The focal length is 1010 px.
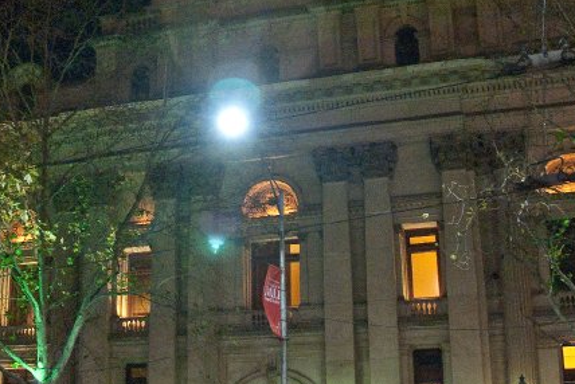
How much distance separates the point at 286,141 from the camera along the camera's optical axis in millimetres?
33449

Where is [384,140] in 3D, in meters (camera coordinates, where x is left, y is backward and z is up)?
(-3.08, -32.58, 1.65)

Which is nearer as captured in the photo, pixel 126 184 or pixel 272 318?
pixel 272 318

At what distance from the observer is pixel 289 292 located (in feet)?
107

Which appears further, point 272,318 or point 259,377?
point 259,377

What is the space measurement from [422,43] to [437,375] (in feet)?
35.0

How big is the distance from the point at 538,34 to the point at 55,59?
13875 millimetres

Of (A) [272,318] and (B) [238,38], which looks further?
(B) [238,38]

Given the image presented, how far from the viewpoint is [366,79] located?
32.5 m

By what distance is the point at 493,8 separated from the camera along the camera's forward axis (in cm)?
3314

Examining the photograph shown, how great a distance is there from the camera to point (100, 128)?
3350cm

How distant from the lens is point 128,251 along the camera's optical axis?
1370 inches

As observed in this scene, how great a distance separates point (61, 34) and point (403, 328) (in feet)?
44.3

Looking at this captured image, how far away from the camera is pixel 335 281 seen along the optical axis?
3160cm

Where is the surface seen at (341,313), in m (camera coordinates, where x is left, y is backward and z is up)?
(-1.63, -31.26, -3.68)

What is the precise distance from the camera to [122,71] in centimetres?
3506

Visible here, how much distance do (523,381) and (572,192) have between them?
7.07 meters

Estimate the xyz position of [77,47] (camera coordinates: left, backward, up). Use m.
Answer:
(5.70, -27.02, 3.91)

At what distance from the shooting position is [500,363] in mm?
30405

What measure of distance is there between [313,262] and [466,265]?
16.0 ft

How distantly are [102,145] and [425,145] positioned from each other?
435 inches
